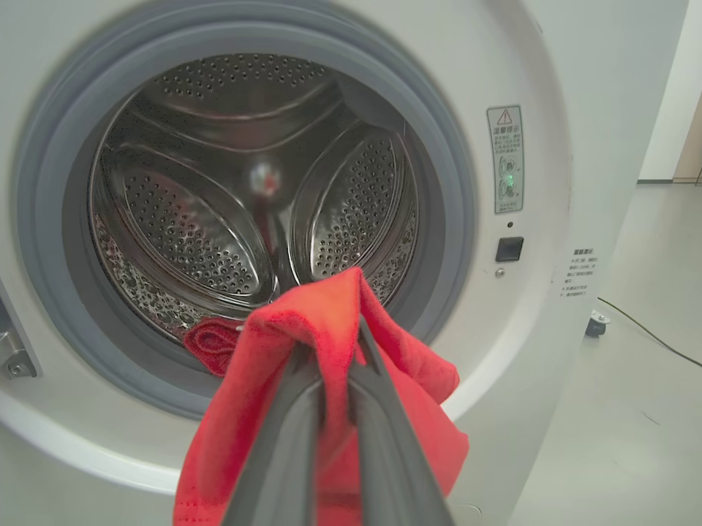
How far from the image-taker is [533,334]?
0.317m

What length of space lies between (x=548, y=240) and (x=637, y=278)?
4.356 ft

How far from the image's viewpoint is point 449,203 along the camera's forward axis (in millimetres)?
263

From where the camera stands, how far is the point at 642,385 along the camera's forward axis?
2.679 feet

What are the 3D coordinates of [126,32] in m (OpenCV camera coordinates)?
(-0.118, -0.122, 0.177)

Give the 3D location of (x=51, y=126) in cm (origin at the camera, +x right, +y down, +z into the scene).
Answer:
(-16.8, -7.7, 18.6)

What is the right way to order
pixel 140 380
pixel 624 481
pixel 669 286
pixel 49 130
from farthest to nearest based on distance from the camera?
pixel 669 286
pixel 624 481
pixel 140 380
pixel 49 130

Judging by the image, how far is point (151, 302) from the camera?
12.68 inches

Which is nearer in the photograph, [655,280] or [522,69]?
[522,69]

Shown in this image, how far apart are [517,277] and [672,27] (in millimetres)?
195

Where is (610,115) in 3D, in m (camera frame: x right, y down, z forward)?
(0.175, -0.100, 0.248)

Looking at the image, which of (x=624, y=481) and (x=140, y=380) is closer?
(x=140, y=380)

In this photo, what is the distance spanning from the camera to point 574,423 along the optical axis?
2.315 feet

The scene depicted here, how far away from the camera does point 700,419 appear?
0.725 metres

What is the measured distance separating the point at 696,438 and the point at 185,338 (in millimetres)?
906

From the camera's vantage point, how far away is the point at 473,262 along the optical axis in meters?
0.294

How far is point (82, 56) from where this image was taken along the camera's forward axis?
0.178m

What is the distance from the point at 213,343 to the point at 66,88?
0.768 ft

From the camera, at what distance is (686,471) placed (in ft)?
2.029

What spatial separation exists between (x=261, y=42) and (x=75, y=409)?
300mm

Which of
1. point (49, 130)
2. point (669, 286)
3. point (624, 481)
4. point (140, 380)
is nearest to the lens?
point (49, 130)

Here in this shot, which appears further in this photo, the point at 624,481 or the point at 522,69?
the point at 624,481

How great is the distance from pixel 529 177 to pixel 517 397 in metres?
0.205
